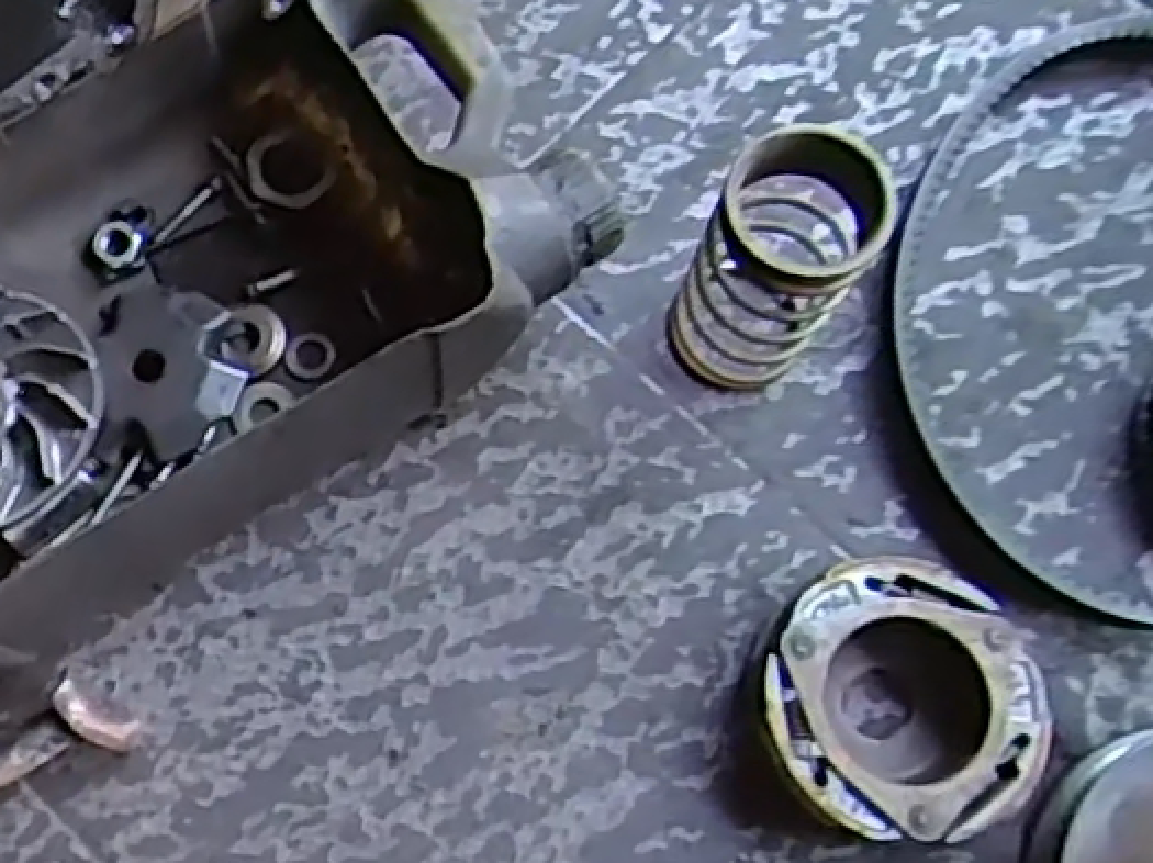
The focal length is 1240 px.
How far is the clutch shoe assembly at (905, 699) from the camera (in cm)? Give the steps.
Endpoints: (760, 699), (1049, 701)
Actual size ≈ 11.3 cm
Apparent size = √((1049 − 760)² + (701 − 699)²) = 289 px
Depth = focal length × actual size ÷ apparent size = 1240 × 11.3 ÷ 289 = 48.5 cm
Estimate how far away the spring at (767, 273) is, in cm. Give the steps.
Endpoints: (842, 129), (729, 389)
Actual size ≈ 11.1 cm
Apparent size = √((842 − 729)² + (389 − 129)²) = 283 px
Depth = focal length × actual size ÷ apparent size = 1240 × 11.1 ÷ 283 = 48.6 cm
